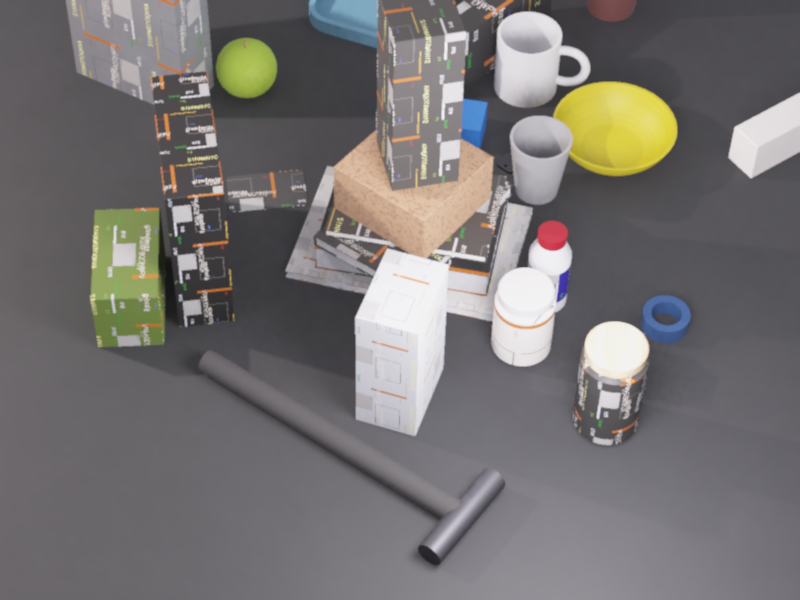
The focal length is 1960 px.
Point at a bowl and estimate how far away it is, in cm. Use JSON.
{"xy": [617, 127], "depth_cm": 224.0}
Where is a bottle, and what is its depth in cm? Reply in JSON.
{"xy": [552, 258], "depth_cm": 200.7}
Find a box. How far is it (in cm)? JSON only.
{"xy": [400, 341], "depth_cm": 185.5}
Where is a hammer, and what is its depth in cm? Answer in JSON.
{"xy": [367, 458], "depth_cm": 191.7}
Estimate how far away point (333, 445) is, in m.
1.932
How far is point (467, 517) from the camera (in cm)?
187.5
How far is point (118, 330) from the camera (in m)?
2.011
